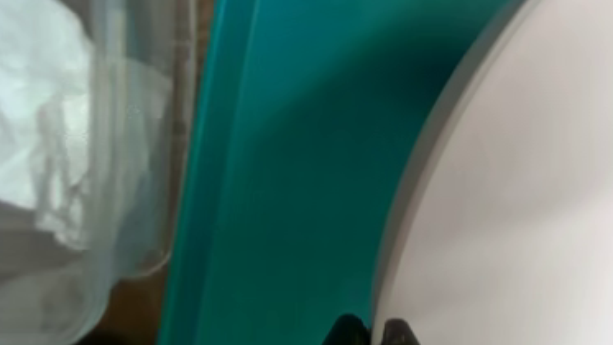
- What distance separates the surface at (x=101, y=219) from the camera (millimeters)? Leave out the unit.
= 271
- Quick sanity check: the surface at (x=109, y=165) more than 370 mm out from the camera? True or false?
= False
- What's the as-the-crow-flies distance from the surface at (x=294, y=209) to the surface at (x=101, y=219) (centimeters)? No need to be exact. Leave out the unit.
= 9
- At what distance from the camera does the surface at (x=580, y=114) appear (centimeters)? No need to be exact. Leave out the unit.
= 11
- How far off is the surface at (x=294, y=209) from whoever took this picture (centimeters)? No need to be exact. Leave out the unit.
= 28
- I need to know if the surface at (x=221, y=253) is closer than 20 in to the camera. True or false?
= True
